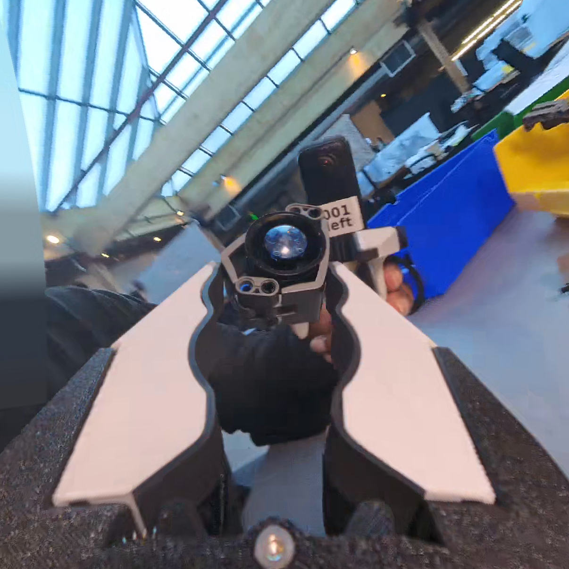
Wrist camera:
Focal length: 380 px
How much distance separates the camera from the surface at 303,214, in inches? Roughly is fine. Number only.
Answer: 6
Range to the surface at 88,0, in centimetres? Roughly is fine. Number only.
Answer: 508
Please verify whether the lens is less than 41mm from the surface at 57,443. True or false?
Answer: false
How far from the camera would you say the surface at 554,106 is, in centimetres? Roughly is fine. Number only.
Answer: 37
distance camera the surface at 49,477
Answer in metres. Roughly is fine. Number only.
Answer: 0.06
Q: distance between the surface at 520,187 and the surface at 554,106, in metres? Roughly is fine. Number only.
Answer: 0.08
